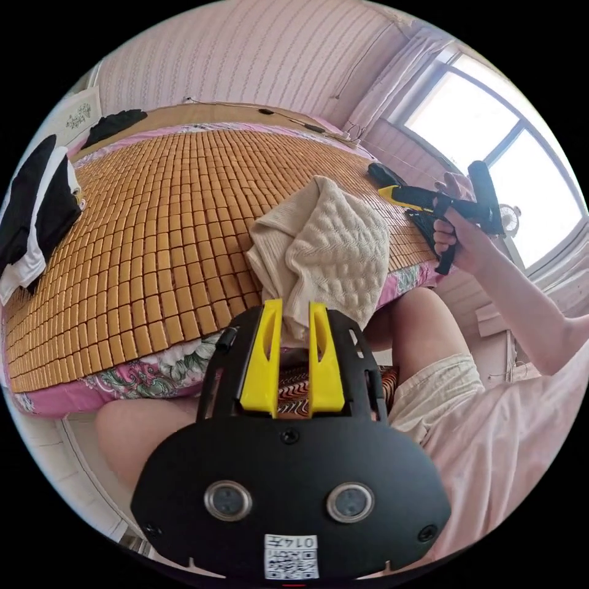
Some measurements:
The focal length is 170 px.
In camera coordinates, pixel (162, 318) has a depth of two hundred fifteen millimetres.
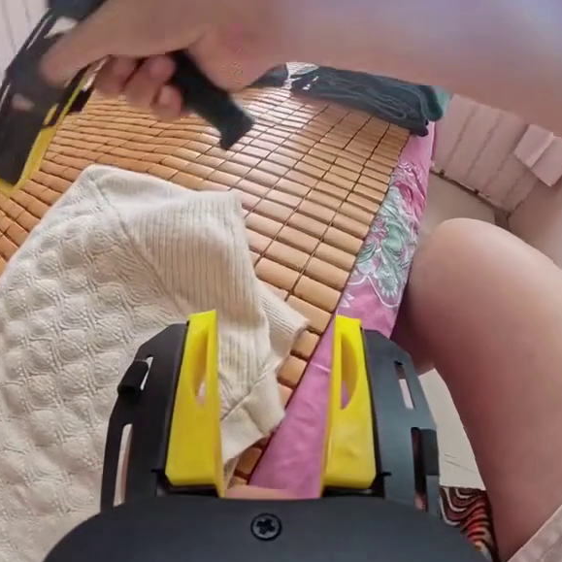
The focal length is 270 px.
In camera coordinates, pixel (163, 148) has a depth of four hundred millimetres.
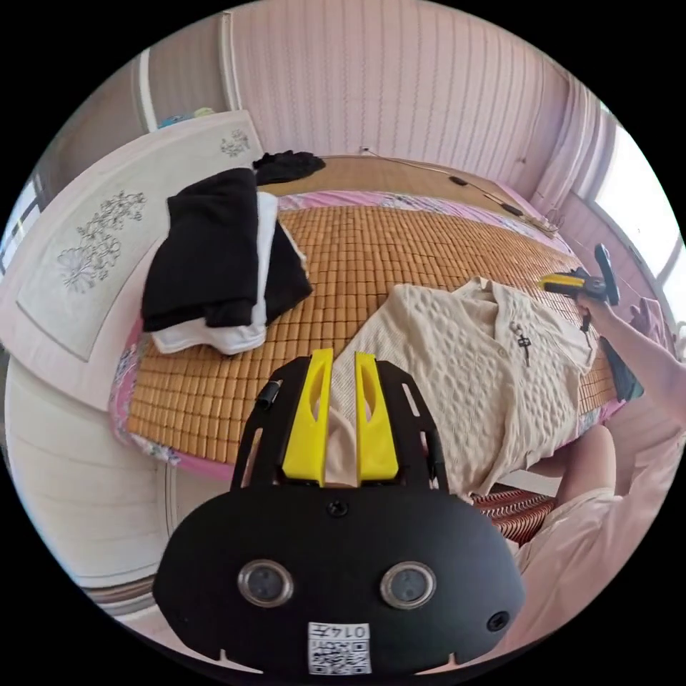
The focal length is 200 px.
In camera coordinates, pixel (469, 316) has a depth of four hundred fifty-six millimetres.
